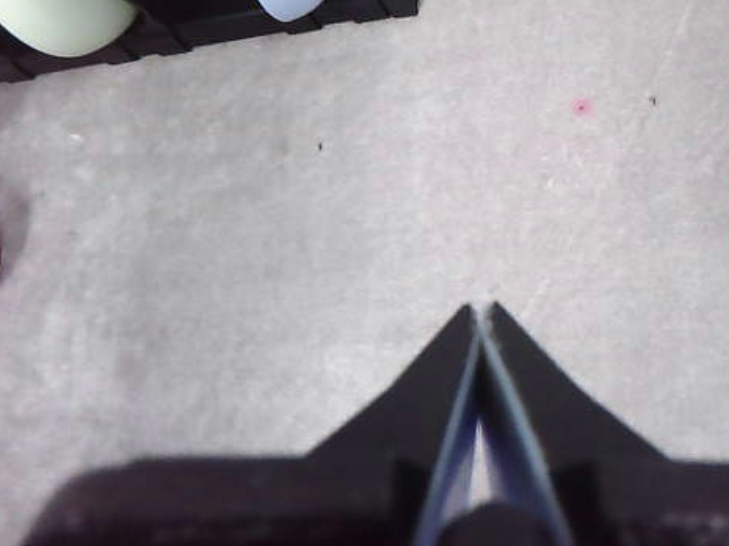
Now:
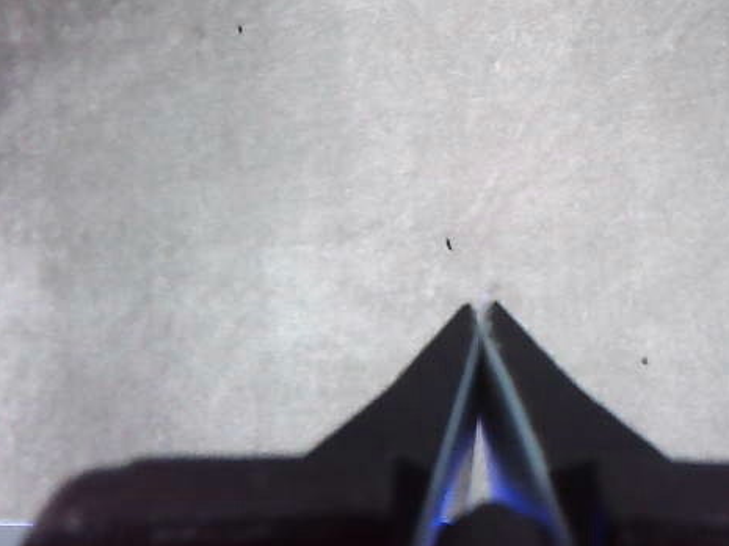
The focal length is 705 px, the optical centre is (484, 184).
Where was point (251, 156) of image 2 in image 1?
[321, 259]
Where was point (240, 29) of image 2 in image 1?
[320, 146]
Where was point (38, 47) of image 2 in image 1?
[138, 158]
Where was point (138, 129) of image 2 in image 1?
[221, 233]
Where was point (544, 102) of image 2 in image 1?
[593, 217]
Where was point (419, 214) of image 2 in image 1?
hidden
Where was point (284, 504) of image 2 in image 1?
on the gripper
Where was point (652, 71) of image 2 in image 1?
[693, 192]
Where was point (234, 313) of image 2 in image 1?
[294, 408]
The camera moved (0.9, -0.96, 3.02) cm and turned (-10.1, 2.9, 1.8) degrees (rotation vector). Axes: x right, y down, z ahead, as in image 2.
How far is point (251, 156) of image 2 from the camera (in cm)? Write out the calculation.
In image 1: (321, 259)
Lens distortion: small
With the camera's turn undone = (321, 259) rotated by (10.1, -2.9, -1.8) degrees = (284, 140)
Disparity in x = 284 - 251 = 33 px
Pixels from centre = 284 - 484 = -200 px
Depth = (focal length * move right - pixels from centre * move ahead) / disparity = (705 * 0.9 - (-200) * 3.02) / 33 = (634.5 - (-604)) / 33 = 1238.5 / 33 = 37.5 cm
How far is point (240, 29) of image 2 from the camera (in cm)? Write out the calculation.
In image 1: (320, 146)
Lens distortion: small
With the camera's turn undone = (320, 146) rotated by (10.1, -2.9, -1.8) degrees = (274, 23)
Disparity in x = 274 - 240 = 34 px
Pixels from centre = 274 - 484 = -210 px
Depth = (focal length * move right - pixels from centre * move ahead) / disparity = (705 * 0.9 - (-210) * 3.02) / 34 = (634.5 - (-634.2)) / 34 = 1268.7 / 34 = 37.3 cm
